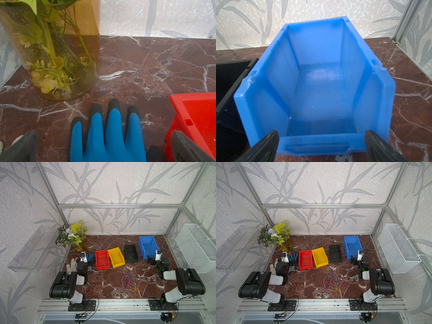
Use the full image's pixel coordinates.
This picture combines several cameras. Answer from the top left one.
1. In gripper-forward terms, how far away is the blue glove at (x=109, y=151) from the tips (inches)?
1.6 inches
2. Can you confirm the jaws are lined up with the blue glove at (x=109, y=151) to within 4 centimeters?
nope
